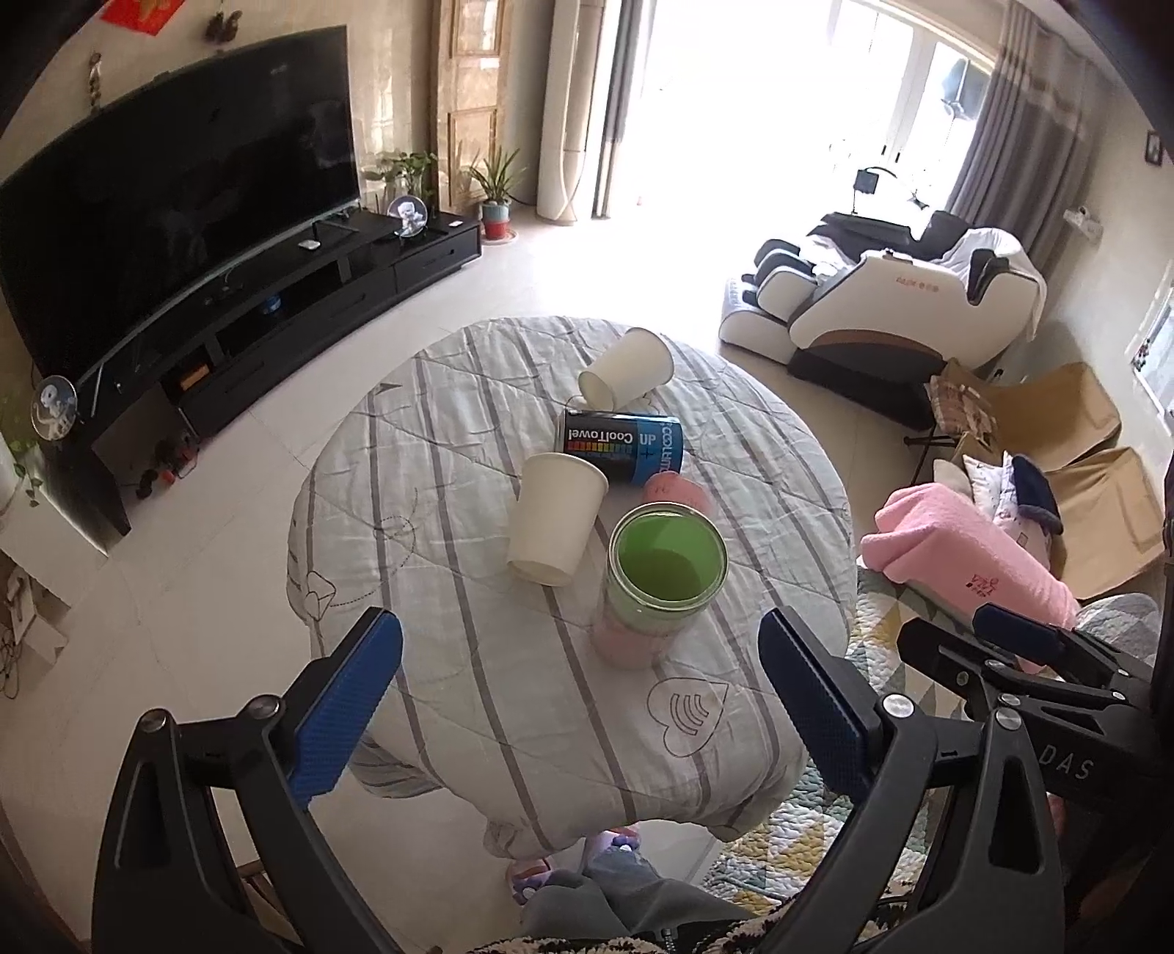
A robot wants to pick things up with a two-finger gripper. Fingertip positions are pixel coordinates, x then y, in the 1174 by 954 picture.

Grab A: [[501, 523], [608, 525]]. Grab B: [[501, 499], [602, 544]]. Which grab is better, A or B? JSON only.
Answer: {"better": "A", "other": "blocked"}

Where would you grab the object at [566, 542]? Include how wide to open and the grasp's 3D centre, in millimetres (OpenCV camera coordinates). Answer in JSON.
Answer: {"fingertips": [[502, 512], [609, 522]], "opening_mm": 85, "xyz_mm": [-16, 27, 355]}

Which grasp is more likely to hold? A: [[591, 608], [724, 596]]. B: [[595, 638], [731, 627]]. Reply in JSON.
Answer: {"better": "A", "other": "slips"}

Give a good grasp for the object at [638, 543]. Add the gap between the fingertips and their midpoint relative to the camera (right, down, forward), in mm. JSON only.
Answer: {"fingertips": [[594, 537], [720, 613]], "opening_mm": 89, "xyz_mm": [47, 55, 261]}

